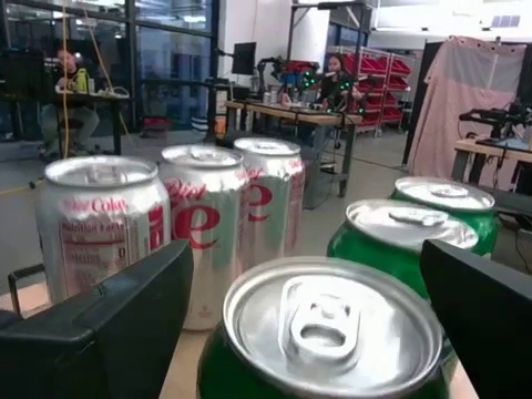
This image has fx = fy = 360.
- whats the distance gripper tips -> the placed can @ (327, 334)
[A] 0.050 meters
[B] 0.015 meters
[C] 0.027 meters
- [C]
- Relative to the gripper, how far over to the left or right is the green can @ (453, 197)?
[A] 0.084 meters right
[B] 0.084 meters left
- [A]
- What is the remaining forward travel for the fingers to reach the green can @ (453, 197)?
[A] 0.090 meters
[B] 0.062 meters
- [A]
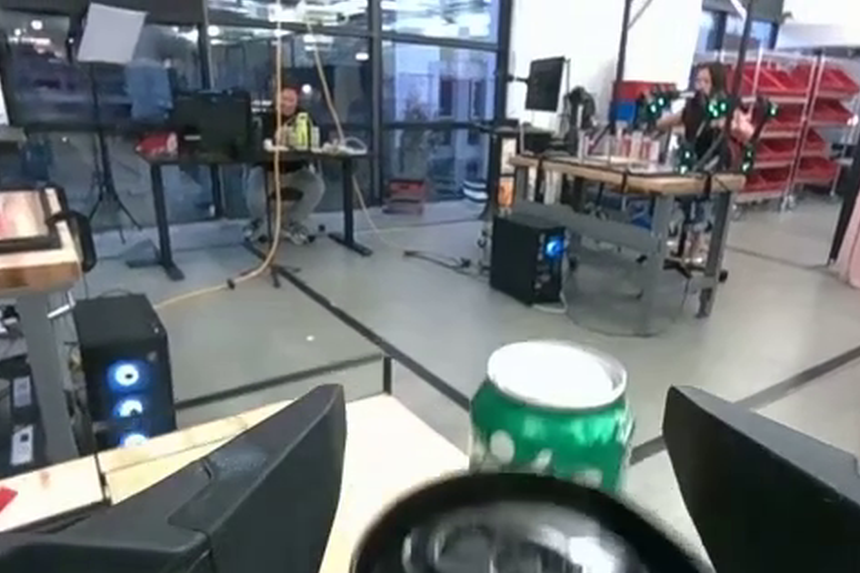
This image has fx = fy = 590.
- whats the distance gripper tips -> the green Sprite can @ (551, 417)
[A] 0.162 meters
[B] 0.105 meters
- [B]
